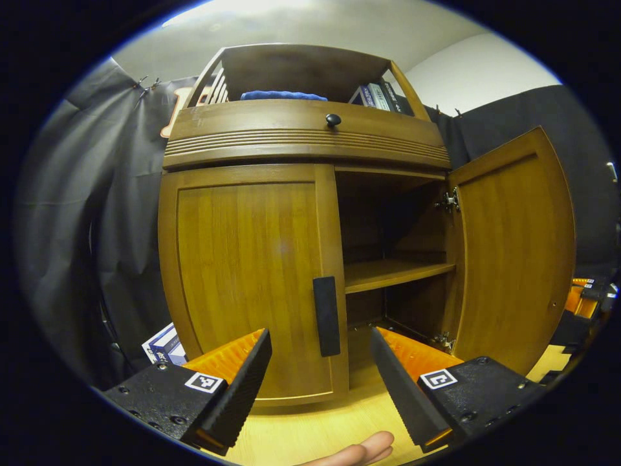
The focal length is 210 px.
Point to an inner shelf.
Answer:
(394, 272)

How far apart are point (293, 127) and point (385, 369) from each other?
352 millimetres

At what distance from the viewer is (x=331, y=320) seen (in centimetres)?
25.4

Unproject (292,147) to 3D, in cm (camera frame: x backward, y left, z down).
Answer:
(-28.2, 2.7, -14.4)

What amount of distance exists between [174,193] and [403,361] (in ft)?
1.065

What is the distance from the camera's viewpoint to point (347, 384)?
0.288 metres

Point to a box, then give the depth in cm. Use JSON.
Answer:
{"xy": [163, 342], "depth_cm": 23.2}

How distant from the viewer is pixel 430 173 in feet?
1.151

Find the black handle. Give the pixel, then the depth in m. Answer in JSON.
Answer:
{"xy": [326, 316], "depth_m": 0.253}

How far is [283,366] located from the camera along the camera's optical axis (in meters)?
0.267

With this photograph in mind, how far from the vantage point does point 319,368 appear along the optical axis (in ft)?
0.913

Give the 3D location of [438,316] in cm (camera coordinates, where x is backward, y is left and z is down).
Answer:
(-40.4, -31.9, 23.7)

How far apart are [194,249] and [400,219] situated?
1.756 ft

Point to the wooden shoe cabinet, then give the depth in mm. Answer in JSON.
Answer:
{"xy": [299, 140], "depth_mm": 286}

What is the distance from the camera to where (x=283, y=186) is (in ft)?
0.919

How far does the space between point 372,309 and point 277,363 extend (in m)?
0.499

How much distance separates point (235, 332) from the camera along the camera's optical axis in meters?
0.254

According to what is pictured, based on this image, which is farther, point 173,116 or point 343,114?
point 173,116

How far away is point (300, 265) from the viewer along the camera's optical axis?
0.918 ft

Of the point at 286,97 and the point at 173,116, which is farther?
the point at 173,116

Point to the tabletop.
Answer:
(319, 427)

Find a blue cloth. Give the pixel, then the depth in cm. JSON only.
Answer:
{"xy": [284, 95], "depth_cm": 31.8}

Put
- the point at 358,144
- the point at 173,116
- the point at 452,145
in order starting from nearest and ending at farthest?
the point at 358,144 → the point at 173,116 → the point at 452,145
